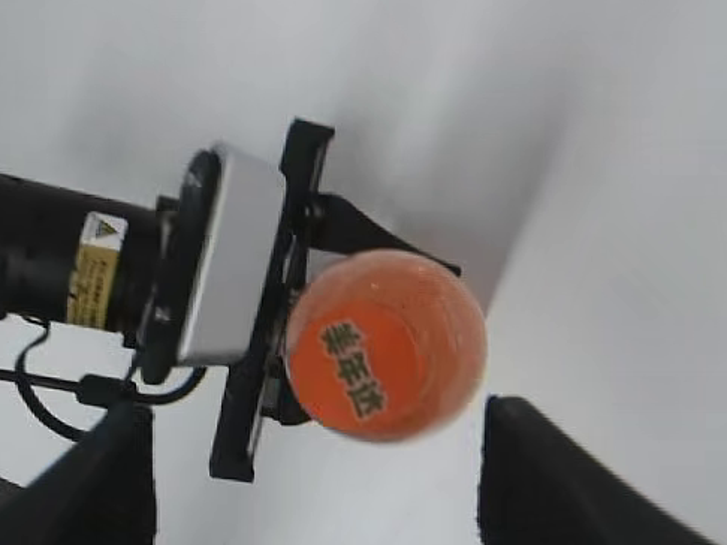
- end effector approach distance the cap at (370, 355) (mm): 40
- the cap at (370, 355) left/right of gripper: right
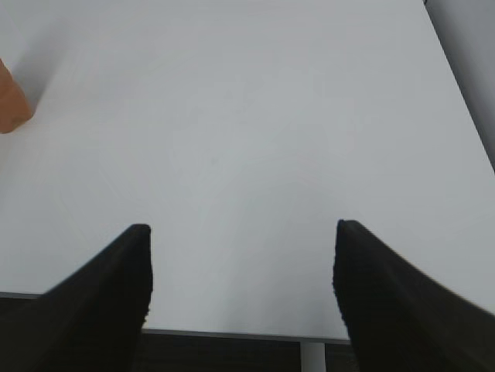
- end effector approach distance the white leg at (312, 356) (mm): 146
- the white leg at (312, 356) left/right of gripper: right
